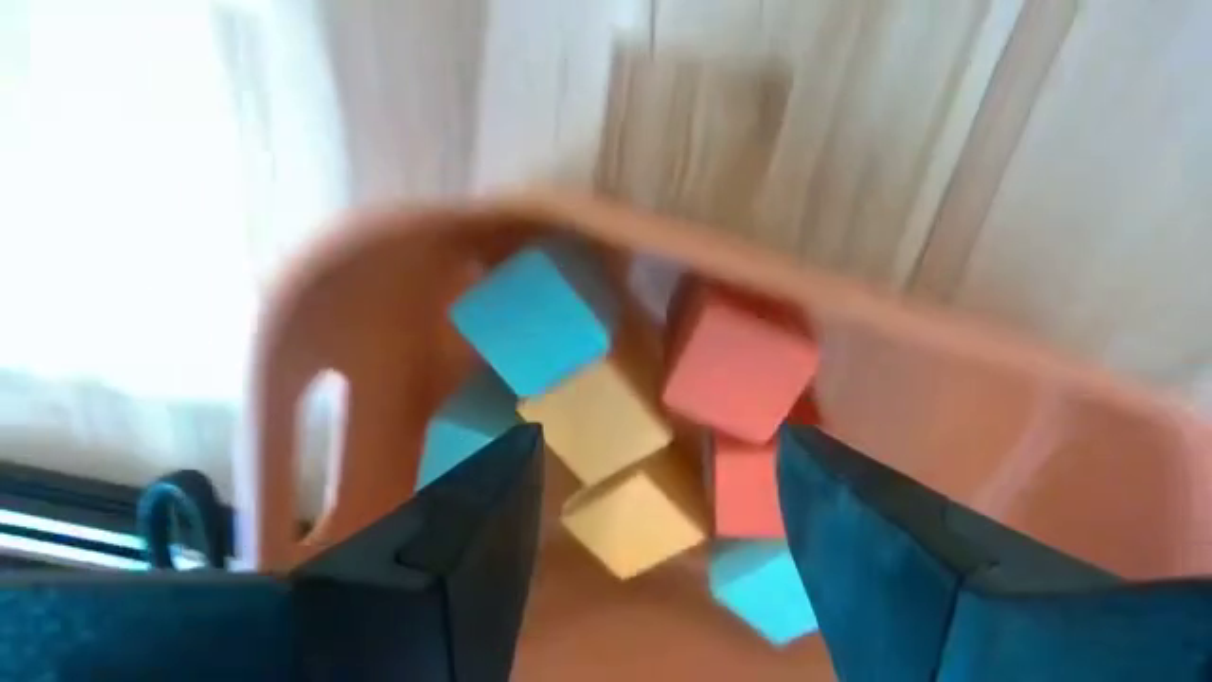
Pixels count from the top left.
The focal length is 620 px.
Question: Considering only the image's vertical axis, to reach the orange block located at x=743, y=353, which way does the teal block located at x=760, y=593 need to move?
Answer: Up

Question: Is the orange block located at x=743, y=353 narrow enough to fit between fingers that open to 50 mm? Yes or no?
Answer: Yes

